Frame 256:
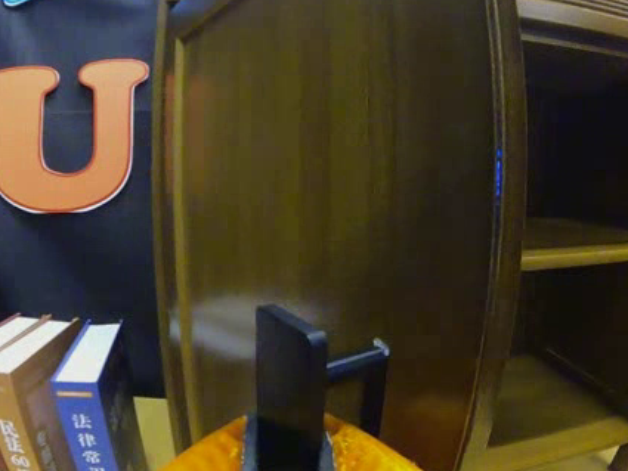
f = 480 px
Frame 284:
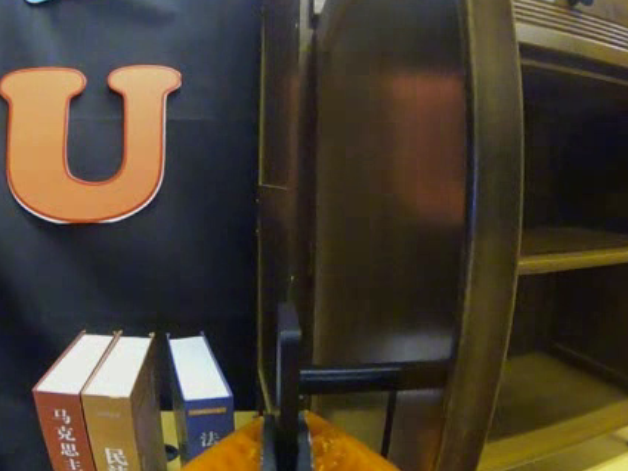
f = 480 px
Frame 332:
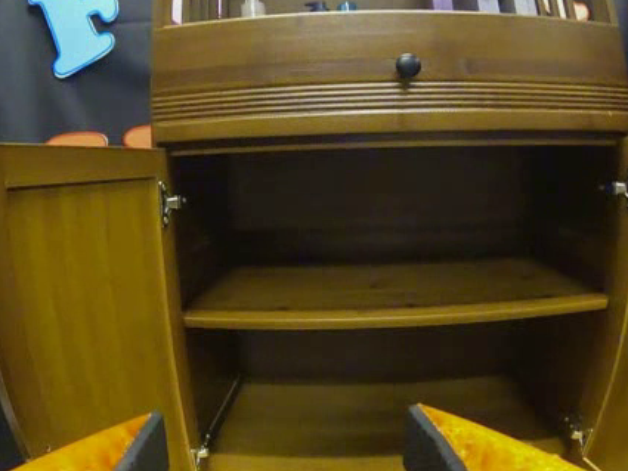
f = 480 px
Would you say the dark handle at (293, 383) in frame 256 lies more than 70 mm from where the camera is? Yep.
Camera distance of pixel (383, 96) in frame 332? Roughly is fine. 453 mm or so.
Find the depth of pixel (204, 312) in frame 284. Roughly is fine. Roughly 781 mm from the viewpoint.
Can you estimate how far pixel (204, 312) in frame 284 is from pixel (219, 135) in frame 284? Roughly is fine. Around 341 mm, point to point.
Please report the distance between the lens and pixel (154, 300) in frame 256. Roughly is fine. 772 mm, roughly.
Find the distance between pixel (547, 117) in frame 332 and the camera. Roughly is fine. Roughly 444 mm.
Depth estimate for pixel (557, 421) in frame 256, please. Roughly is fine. Approximately 513 mm.
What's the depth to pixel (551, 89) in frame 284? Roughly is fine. It's roughly 476 mm from the lens.
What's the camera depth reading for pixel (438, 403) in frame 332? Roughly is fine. Depth: 757 mm.
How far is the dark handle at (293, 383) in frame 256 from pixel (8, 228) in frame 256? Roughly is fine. roughly 772 mm
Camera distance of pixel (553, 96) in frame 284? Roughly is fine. 520 mm or so.
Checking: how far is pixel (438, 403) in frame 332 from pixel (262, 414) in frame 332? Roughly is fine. Best guess: 302 mm.
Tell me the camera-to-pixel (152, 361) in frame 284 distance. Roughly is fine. Somewhere near 422 mm.
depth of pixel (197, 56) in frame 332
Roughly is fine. Estimated at 455 mm.
